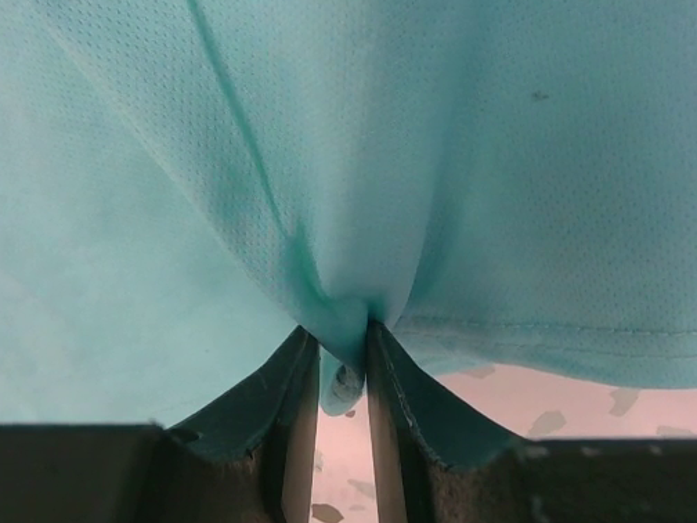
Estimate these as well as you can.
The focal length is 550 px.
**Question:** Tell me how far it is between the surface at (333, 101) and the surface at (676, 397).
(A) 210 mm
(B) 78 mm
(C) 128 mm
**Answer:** (C)

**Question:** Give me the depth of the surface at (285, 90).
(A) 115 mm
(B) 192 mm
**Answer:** (A)

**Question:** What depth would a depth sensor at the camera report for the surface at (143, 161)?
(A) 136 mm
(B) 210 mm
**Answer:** (A)

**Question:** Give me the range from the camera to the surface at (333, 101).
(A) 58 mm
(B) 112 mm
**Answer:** (B)

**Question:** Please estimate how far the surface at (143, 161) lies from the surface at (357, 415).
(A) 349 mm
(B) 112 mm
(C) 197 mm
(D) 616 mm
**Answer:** (B)

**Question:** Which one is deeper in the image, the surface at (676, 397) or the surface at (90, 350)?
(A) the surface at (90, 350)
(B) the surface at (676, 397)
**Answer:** (A)

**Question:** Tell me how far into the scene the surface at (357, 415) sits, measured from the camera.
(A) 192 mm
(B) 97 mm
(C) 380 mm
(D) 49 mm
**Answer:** (A)

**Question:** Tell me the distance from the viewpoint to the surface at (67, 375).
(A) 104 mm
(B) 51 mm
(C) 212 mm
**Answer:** (C)

